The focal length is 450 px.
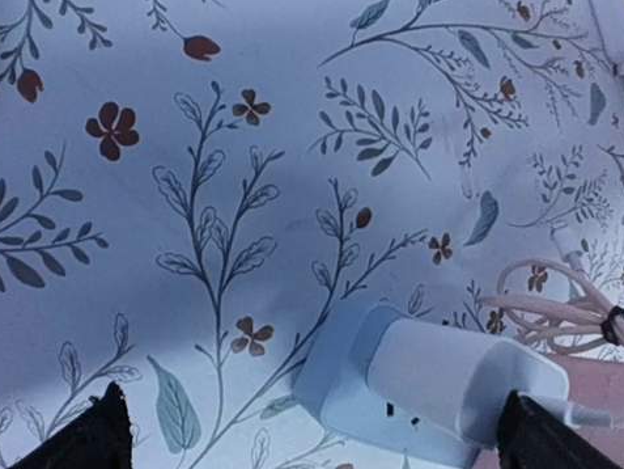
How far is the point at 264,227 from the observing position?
0.145 m

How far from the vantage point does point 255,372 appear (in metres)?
0.145

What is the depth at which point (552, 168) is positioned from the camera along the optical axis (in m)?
0.208

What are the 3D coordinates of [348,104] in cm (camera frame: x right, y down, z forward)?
(1.3, -4.7, 15.7)

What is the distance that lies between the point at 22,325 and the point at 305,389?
92 millimetres

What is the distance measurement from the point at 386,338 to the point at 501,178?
107 millimetres

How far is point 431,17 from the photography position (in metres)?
0.173

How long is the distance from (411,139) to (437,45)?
0.047 meters

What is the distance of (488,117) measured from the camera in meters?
0.187

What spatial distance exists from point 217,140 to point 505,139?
0.435 feet

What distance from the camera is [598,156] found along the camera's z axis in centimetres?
22.9

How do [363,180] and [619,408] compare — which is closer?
[619,408]

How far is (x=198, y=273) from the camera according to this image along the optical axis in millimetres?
137

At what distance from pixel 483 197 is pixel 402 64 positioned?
0.067 meters

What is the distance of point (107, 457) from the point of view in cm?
8.4

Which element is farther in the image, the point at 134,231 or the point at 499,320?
the point at 499,320

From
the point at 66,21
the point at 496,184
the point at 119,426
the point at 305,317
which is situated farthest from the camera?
the point at 496,184

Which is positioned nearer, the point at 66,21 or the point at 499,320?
the point at 66,21

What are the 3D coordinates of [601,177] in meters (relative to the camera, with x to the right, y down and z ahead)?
(0.175, -0.032, 0.230)

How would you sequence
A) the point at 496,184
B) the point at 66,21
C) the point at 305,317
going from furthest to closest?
the point at 496,184 → the point at 305,317 → the point at 66,21

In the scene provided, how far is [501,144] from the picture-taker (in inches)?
7.50

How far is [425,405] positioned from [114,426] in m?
0.074

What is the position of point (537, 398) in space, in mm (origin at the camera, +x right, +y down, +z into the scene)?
(53, 40, 93)
